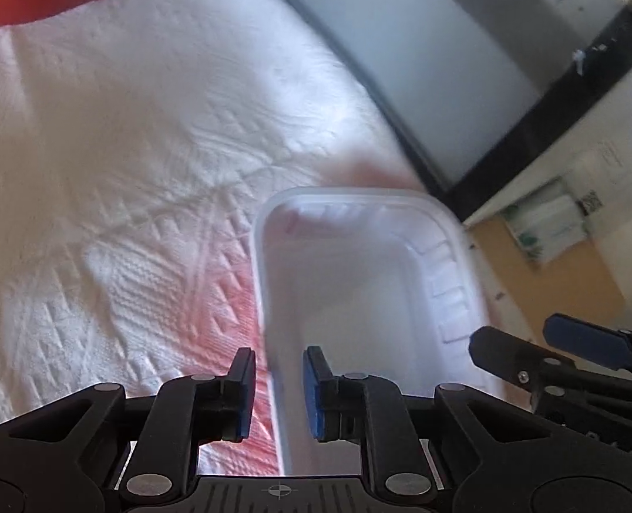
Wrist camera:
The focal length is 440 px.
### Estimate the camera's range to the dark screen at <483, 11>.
approx. 17.8 cm

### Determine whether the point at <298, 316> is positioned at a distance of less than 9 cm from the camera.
nope

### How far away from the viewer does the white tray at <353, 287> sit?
approx. 21.2 cm

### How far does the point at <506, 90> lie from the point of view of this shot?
approx. 18.4 cm

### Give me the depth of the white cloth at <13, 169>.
approx. 19.4 cm

